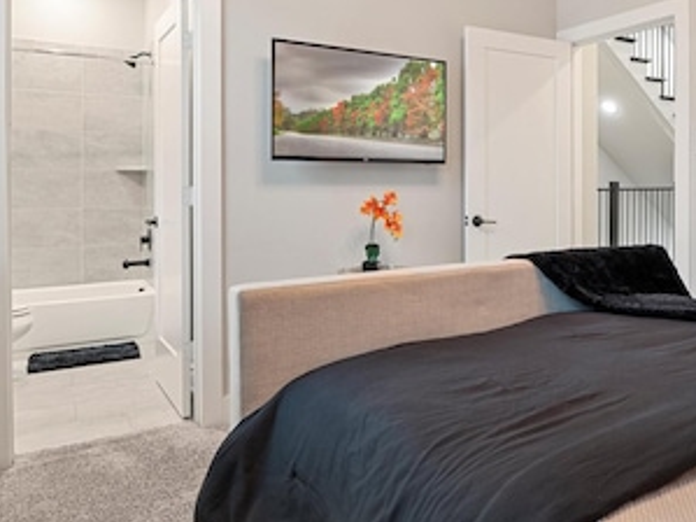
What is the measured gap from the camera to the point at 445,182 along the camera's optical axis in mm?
3560

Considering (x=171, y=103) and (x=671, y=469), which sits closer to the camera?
(x=671, y=469)

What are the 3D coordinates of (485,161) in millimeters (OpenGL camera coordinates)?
(819, 586, -3523)

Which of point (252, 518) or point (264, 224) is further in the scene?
point (264, 224)

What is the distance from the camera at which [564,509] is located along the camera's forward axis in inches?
31.0

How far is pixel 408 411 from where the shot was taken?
3.79 feet

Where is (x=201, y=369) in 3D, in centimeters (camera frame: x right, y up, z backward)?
(-64, -47, -313)

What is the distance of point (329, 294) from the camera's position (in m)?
1.59

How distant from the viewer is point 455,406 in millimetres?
1157

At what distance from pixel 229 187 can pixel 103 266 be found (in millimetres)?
2515

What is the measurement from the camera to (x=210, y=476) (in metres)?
1.50

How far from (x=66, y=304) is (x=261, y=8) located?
263 centimetres

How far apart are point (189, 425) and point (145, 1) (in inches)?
138

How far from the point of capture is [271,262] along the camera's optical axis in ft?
10.5

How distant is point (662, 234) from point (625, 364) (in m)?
5.60

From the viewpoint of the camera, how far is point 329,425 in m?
1.26

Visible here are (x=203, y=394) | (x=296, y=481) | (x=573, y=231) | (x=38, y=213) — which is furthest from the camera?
(x=38, y=213)

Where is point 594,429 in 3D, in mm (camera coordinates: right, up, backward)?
(404, -270, -993)

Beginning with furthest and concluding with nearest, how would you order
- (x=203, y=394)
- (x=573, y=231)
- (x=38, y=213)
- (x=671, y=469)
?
1. (x=38, y=213)
2. (x=573, y=231)
3. (x=203, y=394)
4. (x=671, y=469)

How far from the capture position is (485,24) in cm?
355

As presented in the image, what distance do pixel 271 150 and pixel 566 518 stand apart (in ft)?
8.40

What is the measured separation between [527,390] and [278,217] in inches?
84.1

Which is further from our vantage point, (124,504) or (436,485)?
(124,504)
